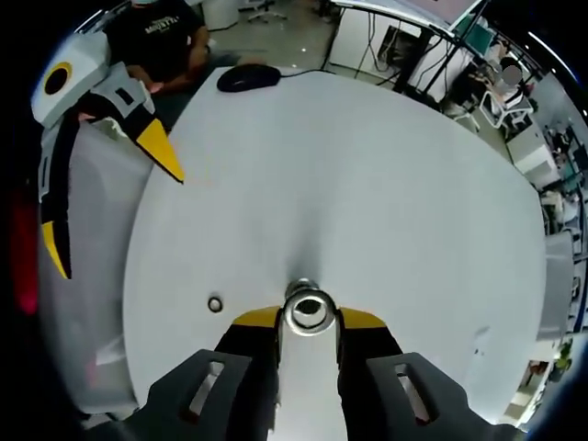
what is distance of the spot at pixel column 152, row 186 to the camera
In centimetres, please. I'd say 21.6 centimetres.
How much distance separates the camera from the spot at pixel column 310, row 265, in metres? The camera is 0.205 metres from the spot at pixel column 310, row 265.
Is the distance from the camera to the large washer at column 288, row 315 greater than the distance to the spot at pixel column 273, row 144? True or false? false
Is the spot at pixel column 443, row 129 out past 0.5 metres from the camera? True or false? false
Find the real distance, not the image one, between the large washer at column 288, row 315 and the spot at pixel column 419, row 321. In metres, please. Around 0.191 metres.
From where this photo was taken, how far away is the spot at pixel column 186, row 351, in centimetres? It's 16.9 centimetres away.
